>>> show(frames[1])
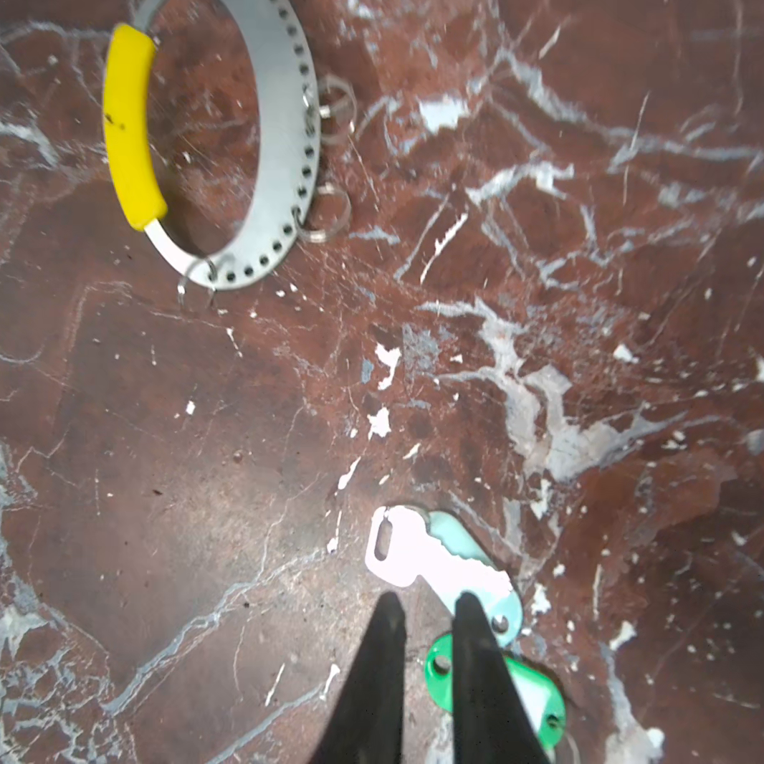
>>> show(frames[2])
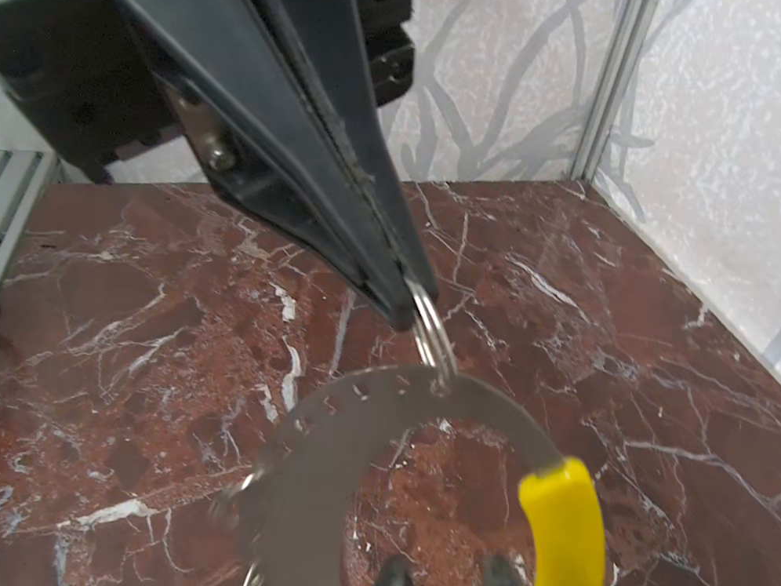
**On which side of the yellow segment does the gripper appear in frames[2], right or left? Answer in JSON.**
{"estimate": "left"}

